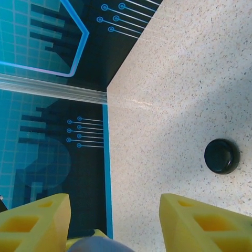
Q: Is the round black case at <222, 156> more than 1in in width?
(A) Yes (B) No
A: A
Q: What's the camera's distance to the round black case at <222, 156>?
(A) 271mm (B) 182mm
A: A
